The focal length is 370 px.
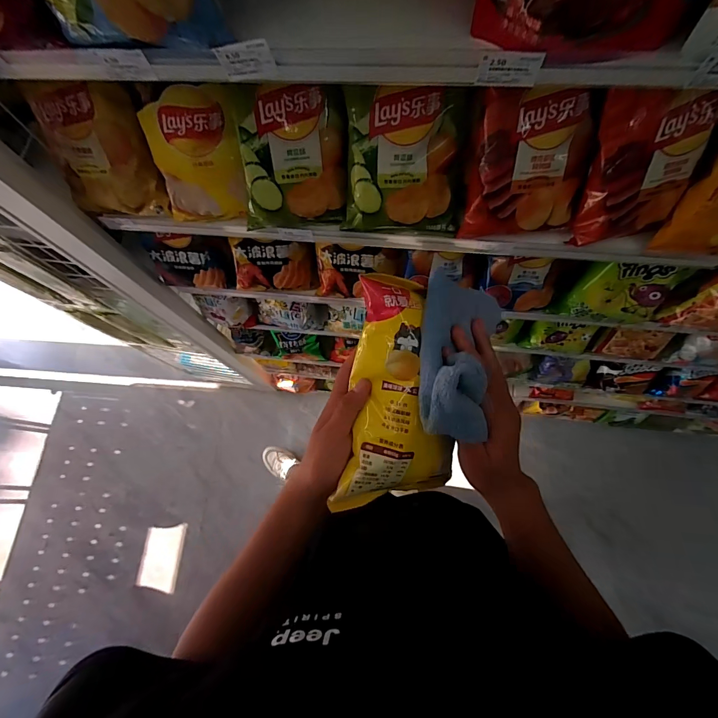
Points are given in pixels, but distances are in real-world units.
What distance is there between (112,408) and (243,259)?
1.37m

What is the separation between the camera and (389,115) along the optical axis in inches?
16.66

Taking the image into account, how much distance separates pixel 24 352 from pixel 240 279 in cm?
179.0

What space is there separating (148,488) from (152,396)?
0.39 m

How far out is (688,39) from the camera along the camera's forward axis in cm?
29.1

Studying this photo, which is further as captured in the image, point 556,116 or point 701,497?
point 701,497

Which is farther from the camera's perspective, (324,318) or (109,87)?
(324,318)

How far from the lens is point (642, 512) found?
1395mm

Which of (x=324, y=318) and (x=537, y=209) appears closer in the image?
(x=537, y=209)

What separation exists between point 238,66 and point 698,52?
1.270ft

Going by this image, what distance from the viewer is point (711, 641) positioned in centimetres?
129.6

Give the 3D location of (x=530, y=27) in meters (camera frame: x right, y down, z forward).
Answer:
(0.138, -0.267, 0.294)

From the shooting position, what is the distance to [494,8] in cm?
30.0

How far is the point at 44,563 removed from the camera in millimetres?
1482

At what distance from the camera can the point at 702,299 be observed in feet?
1.95

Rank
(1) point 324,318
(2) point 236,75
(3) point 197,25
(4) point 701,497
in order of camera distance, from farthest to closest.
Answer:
(4) point 701,497, (1) point 324,318, (2) point 236,75, (3) point 197,25

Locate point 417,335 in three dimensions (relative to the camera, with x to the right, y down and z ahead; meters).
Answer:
(0.055, -0.022, 0.339)

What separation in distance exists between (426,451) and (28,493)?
1967mm

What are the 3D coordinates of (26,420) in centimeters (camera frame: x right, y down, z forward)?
(-148.0, 27.5, 162.7)

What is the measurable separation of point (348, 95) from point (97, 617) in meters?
1.89

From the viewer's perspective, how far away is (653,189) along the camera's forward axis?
0.43m

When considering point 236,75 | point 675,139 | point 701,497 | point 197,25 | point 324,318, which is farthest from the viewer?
point 701,497

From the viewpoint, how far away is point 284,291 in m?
0.76
